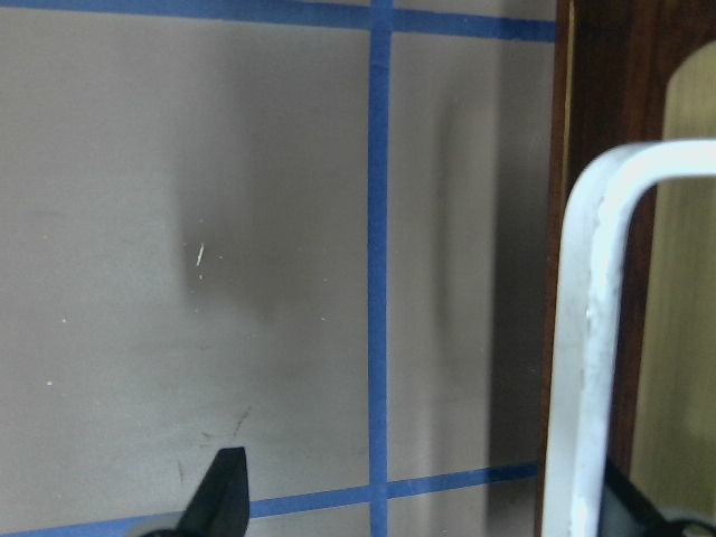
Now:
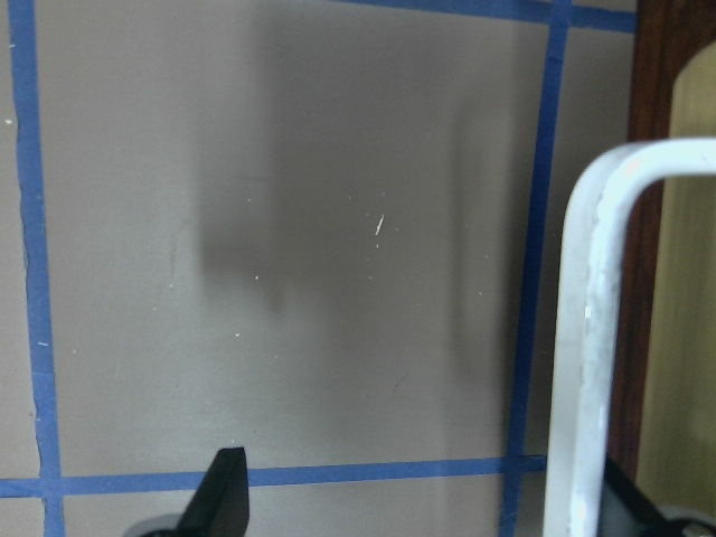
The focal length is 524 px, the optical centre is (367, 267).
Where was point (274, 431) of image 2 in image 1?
[113, 477]
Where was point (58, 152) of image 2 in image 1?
out of view
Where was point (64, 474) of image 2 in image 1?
out of view
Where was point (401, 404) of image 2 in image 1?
[252, 437]
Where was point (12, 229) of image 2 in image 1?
out of view
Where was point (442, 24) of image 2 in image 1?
[249, 34]
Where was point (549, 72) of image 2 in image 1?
[375, 80]
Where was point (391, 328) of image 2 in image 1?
[231, 360]
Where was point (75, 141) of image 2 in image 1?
out of view
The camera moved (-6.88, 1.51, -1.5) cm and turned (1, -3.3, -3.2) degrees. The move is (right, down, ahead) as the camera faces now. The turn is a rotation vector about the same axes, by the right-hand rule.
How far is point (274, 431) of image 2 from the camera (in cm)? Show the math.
In image 1: (113, 477)
Lens distortion: small
Without the rotation = (113, 477) rotated by (-1, 3.3, 3.2) degrees = (136, 469)
Shift in x = 136 − 274 = -138 px
Pixels from centre = 136 − 367 = -231 px
Depth = (focal length × move right − pixels from centre × move ahead) / shift = (524 × (-6.88) − (-231) × (-1.5)) / (-138) = (-3605.12 − 346.5) / (-138) = -3951.62 / (-138) = 28.6 cm
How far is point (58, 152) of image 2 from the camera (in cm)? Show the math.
In image 1: out of view, so can't triangulate
Depth ≈ 23.5 cm
